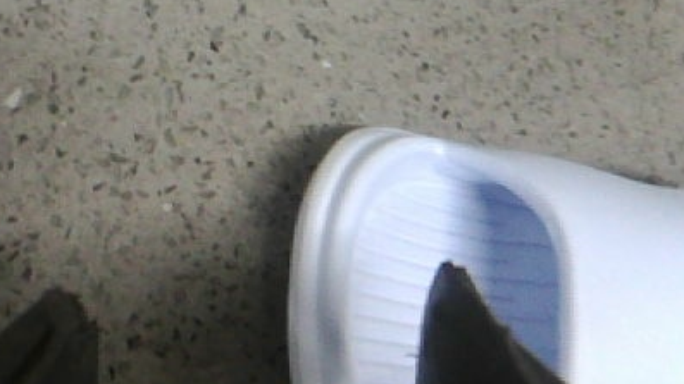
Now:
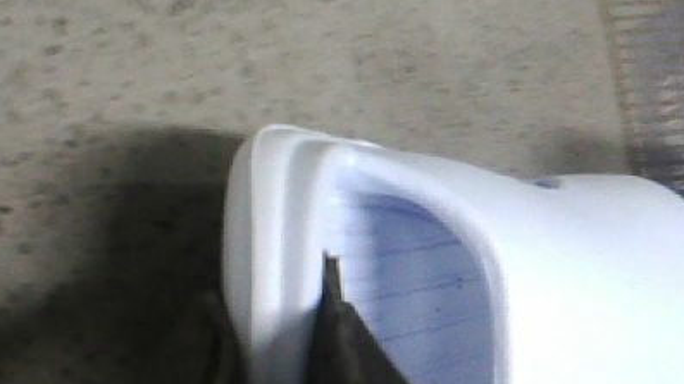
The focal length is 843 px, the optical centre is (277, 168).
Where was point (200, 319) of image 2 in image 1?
on the gripper
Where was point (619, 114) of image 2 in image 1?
out of view
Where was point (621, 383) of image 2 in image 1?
out of view
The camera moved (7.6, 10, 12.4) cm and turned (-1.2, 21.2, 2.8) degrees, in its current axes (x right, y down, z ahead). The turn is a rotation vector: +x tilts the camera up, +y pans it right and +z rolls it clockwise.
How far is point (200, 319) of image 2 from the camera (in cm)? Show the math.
Match in image 1: it moves with the camera, so can't triangulate
Depth ≈ 11.4 cm
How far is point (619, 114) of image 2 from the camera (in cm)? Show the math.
Match in image 1: out of view, so can't triangulate
Depth ≈ 37.1 cm
